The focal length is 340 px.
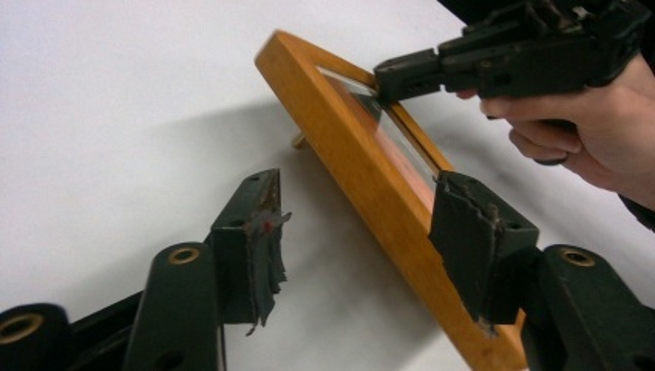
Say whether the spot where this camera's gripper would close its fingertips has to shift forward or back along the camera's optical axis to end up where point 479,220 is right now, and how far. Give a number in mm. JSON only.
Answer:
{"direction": "back", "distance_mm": 36}

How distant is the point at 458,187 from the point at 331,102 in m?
0.074

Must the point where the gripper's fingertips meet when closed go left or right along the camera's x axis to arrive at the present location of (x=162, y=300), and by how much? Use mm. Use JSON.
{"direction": "left", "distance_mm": 38}

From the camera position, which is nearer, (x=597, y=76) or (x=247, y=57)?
(x=597, y=76)

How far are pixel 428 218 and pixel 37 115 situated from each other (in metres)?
0.205

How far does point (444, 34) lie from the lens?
42.0 cm

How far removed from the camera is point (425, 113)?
30.2 cm

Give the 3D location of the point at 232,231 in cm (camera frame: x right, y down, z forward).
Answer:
(-2.0, 1.0, 7.2)

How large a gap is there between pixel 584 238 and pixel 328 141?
25.6cm

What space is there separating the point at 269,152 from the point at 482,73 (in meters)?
0.133

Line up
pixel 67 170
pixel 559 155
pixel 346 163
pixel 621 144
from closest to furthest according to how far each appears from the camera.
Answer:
pixel 346 163 → pixel 67 170 → pixel 621 144 → pixel 559 155

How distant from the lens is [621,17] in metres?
0.164

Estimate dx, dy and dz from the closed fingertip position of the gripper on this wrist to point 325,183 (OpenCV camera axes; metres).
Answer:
(-0.011, -0.009, 0.103)

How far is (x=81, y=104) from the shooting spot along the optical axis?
0.188 metres

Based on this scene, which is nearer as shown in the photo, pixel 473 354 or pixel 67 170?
pixel 473 354

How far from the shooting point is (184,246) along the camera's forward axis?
72mm

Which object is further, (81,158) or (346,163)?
(81,158)

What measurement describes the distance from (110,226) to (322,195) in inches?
4.45

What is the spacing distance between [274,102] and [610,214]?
1.059ft

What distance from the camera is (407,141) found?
20.7 centimetres

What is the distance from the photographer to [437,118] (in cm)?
30.4

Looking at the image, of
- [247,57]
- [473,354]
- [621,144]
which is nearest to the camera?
[473,354]

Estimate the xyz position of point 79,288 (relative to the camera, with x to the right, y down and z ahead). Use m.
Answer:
(-0.104, 0.043, 0.140)

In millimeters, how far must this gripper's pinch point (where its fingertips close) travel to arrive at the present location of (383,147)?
52

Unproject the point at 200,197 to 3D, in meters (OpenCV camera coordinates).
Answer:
(-0.069, 0.006, 0.182)

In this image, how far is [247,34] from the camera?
279mm

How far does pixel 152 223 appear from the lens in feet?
0.540
